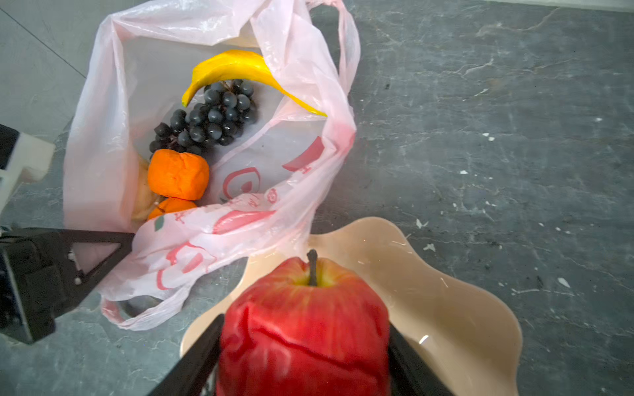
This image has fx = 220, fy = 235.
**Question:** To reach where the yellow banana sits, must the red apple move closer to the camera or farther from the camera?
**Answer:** farther

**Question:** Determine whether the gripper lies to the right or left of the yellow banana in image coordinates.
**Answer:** right

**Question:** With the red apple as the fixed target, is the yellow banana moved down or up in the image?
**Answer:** down

